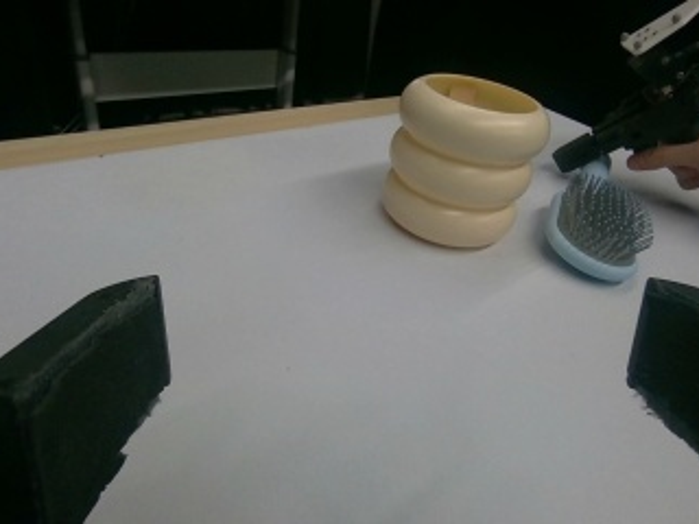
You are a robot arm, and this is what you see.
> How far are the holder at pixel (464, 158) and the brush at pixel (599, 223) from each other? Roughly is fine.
5 inches
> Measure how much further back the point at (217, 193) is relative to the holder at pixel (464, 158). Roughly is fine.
2 inches
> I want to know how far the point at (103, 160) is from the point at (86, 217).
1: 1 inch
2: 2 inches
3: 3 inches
3
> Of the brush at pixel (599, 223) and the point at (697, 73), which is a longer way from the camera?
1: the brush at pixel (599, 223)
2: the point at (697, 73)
2
